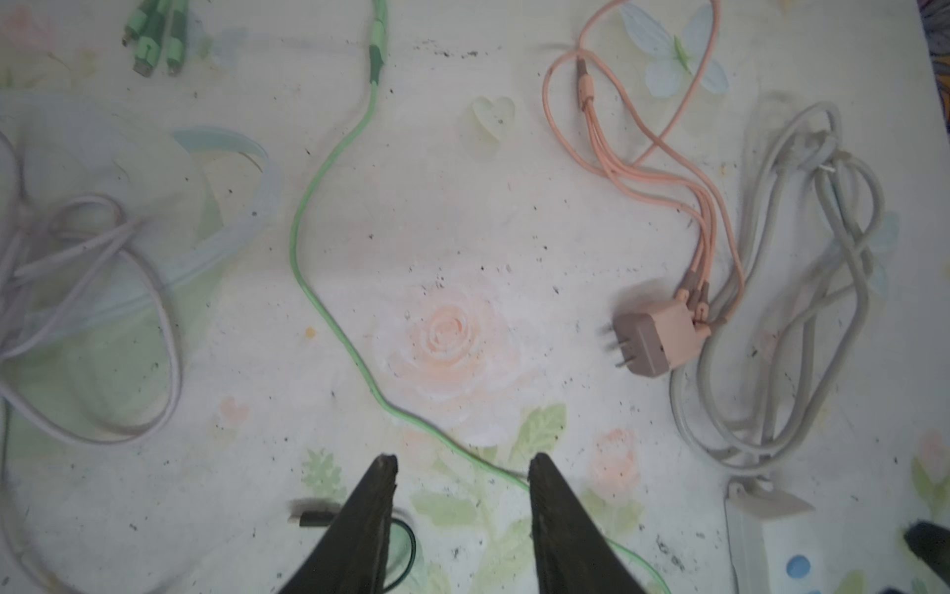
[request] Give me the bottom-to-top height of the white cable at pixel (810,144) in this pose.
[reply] It stands 3.3 centimetres high.
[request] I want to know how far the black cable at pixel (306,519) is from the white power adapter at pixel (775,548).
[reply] ~31.7 centimetres
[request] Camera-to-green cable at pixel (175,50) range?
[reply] 20.8 centimetres or so.
